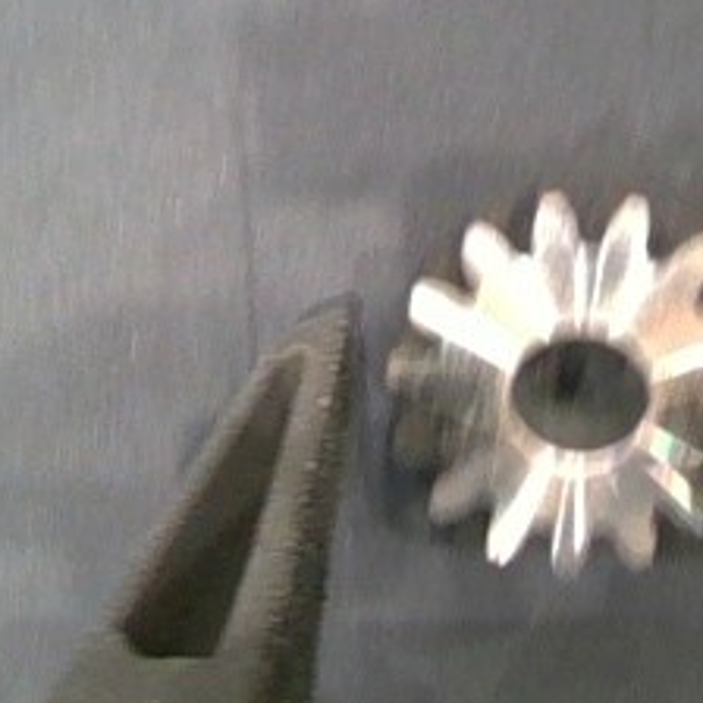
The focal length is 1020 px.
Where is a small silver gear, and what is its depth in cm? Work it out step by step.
Pixel: (541, 415)
Edges: (537, 219), (646, 563)
Size in pixels = √((646 − 537)² + (563 − 219)²) = 361 px
Real size ≈ 4.2 cm
Depth = focal length × real size ÷ size in pixels = 1020 × 4.2 ÷ 361 = 11.9 cm
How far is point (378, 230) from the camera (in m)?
0.131
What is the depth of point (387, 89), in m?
0.125
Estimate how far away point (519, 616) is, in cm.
14.7
